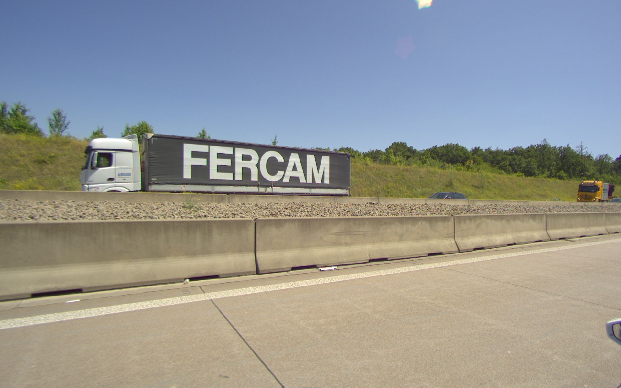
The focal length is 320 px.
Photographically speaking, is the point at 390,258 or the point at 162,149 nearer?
the point at 390,258

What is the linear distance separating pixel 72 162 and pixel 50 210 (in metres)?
25.2

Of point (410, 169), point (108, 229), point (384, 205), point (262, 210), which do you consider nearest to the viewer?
point (108, 229)

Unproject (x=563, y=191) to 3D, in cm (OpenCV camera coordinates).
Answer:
(5947, -113, 7566)

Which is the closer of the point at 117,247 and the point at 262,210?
the point at 117,247

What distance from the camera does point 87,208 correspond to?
6.68 metres

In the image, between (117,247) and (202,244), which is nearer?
(117,247)

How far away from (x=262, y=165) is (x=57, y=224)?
15792 mm

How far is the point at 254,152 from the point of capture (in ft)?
65.7

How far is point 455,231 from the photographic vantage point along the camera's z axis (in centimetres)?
932

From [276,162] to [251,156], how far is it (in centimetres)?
171

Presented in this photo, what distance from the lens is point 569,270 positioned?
681cm

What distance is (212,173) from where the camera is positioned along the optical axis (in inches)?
735

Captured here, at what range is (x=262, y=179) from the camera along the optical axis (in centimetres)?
2036

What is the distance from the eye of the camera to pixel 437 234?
890 centimetres

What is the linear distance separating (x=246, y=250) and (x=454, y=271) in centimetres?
418

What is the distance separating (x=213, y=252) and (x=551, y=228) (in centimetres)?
1346

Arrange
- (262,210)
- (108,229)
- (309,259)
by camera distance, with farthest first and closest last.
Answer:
(262,210), (309,259), (108,229)

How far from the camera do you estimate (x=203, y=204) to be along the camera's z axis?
8.10 metres

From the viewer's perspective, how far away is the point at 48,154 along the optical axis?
1032 inches

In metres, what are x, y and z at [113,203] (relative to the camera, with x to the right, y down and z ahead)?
(-4.70, 0.16, 7.49)

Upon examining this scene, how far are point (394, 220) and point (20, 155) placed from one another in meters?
30.7

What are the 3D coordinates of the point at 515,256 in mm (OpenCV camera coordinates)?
(5256, 1504, 8245)
